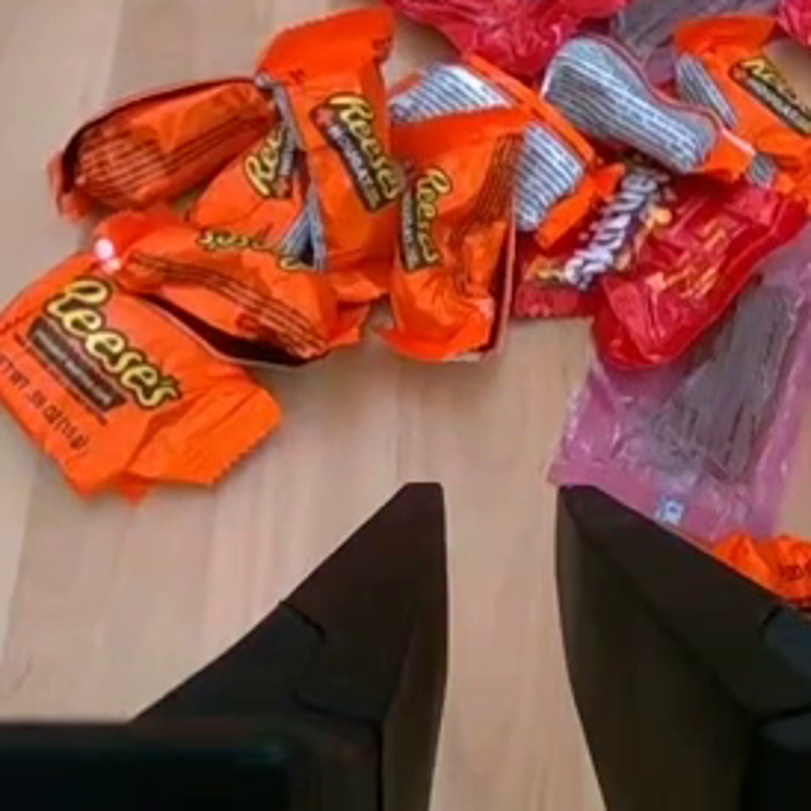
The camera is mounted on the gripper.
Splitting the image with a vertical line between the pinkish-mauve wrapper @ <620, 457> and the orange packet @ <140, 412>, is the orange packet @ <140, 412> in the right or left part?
left
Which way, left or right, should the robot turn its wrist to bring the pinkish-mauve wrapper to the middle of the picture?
right
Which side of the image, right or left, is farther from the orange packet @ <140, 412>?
right
